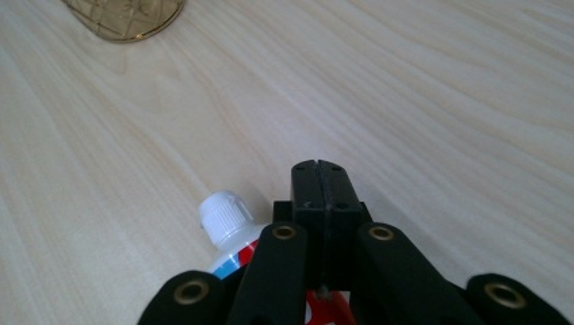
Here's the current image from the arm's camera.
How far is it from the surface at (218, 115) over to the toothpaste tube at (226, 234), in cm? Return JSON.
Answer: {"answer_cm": 8.3}
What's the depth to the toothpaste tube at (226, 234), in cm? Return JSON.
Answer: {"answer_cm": 9.4}
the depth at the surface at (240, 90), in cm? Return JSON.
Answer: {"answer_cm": 16.5}
